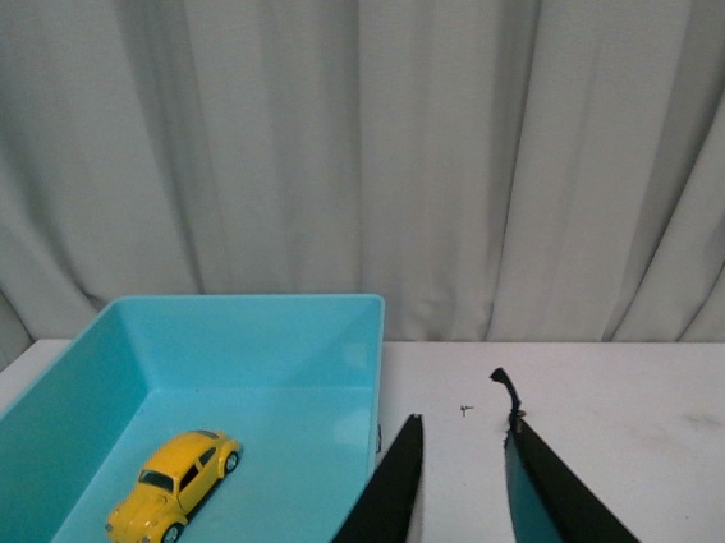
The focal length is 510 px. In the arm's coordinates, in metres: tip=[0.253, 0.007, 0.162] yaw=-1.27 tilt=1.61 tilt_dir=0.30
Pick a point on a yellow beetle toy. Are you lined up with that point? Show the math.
Yellow beetle toy: at (174, 489)
Where the gripper would land, going straight down: below the image
Error right in the image ≈ -0.168 m
Error up in the image ≈ 0.176 m
Image right, in the arm's axes = (cos(yaw), sin(yaw)) = (cos(-1.27), sin(-1.27)) = (0.296, -0.955)
Image up, in the arm's axes = (-sin(yaw), cos(yaw)) = (0.955, 0.296)
Move = error right × image right + error up × image up = -0.168 × (0.296, -0.955) + 0.176 × (0.955, 0.296) = (0.118, 0.213) m
Goal = tip + move = (0.253, 0.007) + (0.118, 0.213) = (0.371, 0.220) m
Distance to move = √(0.118² + 0.213²) = 0.244 m
Lined up (within 0.02 m)? 0.244 ≥ 0.02, so no
